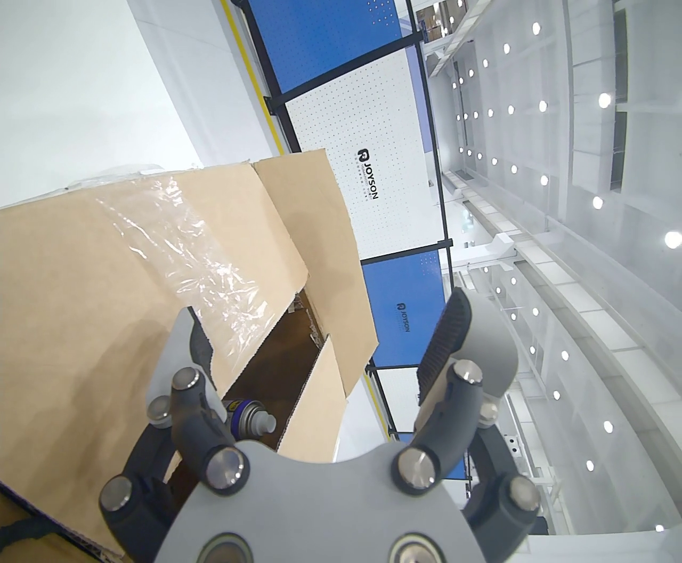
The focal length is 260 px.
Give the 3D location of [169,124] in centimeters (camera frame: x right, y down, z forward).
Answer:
(-23.5, -22.9, 35.4)

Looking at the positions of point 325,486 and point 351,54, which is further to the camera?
point 351,54

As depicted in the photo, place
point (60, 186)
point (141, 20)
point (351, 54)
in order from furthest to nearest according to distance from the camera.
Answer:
point (351, 54), point (141, 20), point (60, 186)

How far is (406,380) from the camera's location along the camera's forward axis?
3.315 meters

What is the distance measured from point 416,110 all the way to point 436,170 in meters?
0.476

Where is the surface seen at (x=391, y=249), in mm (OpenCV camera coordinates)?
(565, -308, 2482)

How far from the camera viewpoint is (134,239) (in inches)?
5.26

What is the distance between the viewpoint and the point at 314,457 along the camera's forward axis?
249mm

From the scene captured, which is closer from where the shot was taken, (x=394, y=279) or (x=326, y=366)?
(x=326, y=366)

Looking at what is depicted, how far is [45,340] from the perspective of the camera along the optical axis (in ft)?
0.313

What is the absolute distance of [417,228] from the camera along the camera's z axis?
7.607 ft

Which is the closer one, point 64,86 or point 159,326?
point 159,326

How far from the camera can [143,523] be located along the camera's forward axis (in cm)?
5.7

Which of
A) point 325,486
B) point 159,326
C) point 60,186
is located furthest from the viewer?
point 60,186

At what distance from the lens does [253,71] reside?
186.8 cm

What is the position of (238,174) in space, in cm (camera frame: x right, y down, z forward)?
(-8.3, -9.5, 22.2)

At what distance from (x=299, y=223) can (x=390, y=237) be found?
2.241 metres

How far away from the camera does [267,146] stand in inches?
74.73

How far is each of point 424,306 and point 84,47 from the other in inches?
110.96

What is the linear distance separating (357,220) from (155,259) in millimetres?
2361

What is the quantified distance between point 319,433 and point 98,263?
24.5cm

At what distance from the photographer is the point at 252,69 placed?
184.6 cm

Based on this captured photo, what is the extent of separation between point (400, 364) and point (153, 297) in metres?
3.379
